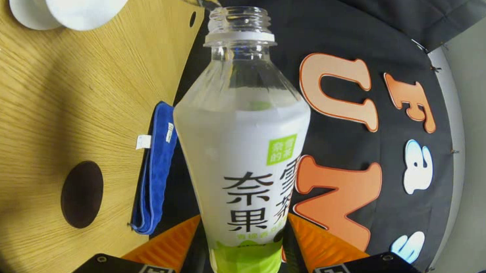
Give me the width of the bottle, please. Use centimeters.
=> about 5 cm
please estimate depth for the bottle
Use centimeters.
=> about 7 cm
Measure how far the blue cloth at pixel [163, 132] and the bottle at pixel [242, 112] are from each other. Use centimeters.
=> about 44 cm
